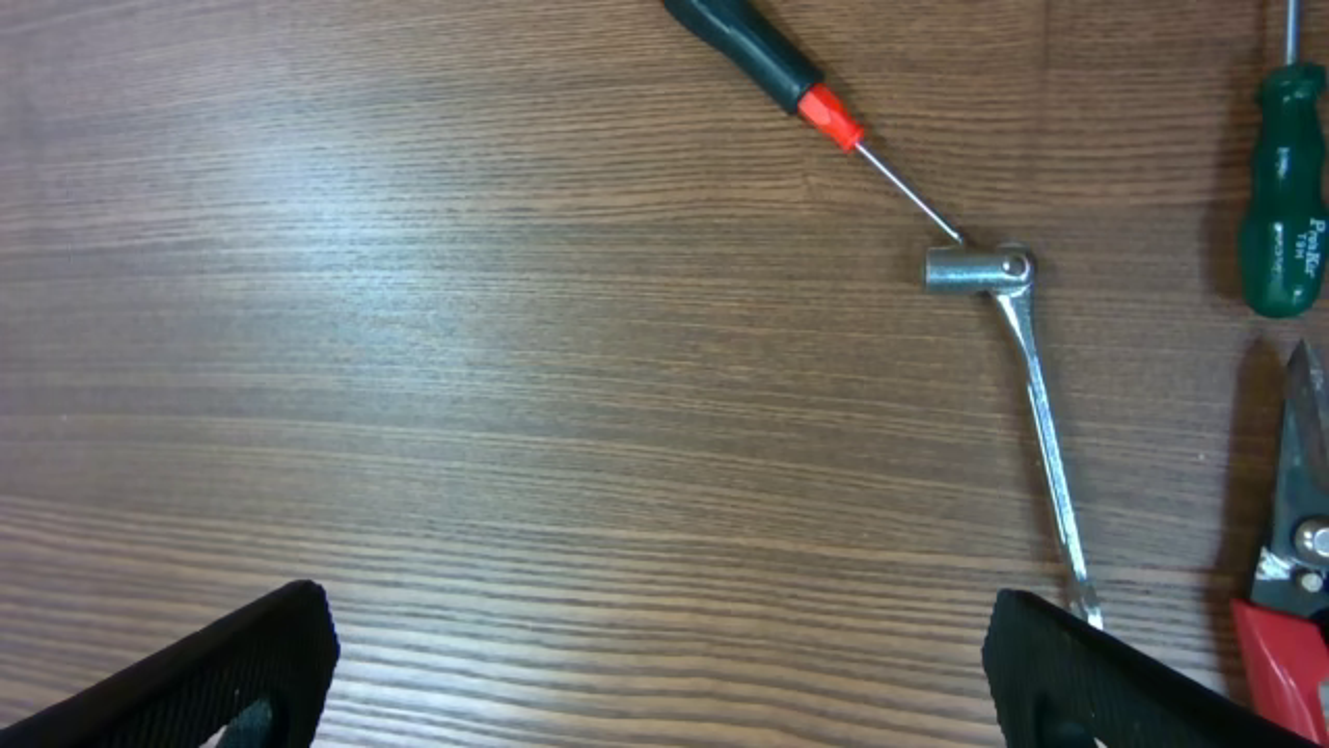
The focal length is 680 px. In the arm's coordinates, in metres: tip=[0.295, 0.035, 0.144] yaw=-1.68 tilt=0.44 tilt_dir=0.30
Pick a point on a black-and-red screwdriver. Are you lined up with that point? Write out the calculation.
Black-and-red screwdriver: at (758, 50)
Where the gripper would land: (740, 456)
Error right in the picture ≈ 0.007 m
Error up in the picture ≈ 0.140 m
Picture right, in the arm's axes = (cos(yaw), sin(yaw)) = (cos(-1.68), sin(-1.68)) = (-0.109, -0.994)
Picture up, in the arm's axes = (-sin(yaw), cos(yaw)) = (0.994, -0.109)
Move = error right · picture right + error up · picture up = 0.007 · (-0.109, -0.994) + 0.140 · (0.994, -0.109) = (0.138, -0.022) m
New position = tip + move = (0.295, 0.035) + (0.138, -0.022) = (0.433, 0.013) m
Length of the move = √(0.138² + (-0.022)²) = 0.140 m
Lined up (within 0.02 m)? 0.140 ≥ 0.02, so no
